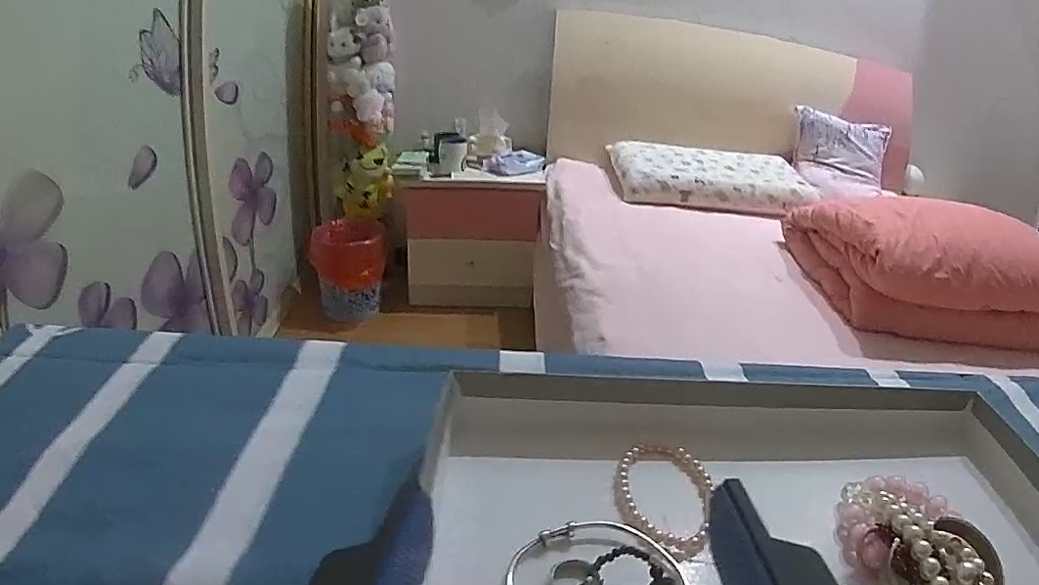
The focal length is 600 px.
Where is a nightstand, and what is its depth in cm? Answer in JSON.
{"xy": [474, 223], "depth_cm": 187.2}
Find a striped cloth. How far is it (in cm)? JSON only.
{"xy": [88, 484], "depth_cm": 22.6}
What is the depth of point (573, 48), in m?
1.896
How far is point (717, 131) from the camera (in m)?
2.058
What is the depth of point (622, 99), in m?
1.987
